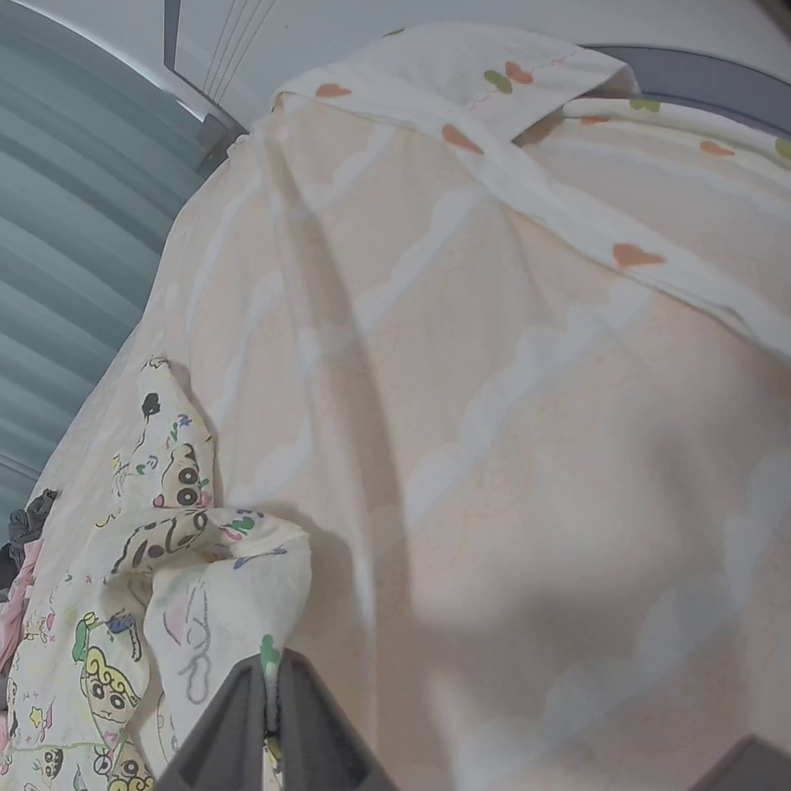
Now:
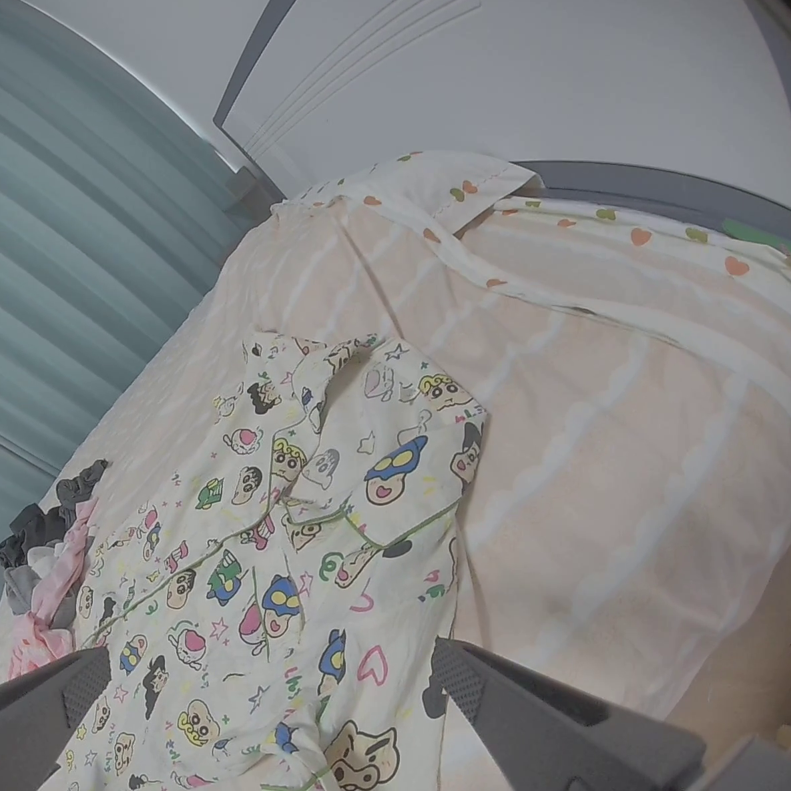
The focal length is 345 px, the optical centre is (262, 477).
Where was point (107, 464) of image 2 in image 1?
[55, 495]
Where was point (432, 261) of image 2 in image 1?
[471, 196]
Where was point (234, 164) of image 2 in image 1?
[199, 112]
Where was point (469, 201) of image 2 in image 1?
[522, 95]
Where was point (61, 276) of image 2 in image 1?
[18, 265]
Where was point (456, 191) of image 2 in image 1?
[495, 77]
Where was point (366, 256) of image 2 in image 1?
[320, 195]
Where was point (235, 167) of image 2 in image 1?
[201, 116]
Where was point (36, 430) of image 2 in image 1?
[14, 434]
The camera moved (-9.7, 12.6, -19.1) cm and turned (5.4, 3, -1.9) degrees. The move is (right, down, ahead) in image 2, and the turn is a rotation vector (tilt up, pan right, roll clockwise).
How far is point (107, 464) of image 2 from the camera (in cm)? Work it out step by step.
Same point in image 1: (55, 495)
Lens distortion: too large to triangulate
Estimated depth ≈ 90.9 cm
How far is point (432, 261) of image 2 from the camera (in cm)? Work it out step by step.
Same point in image 1: (471, 196)
Lens distortion: too large to triangulate
Estimated depth ≈ 31.1 cm
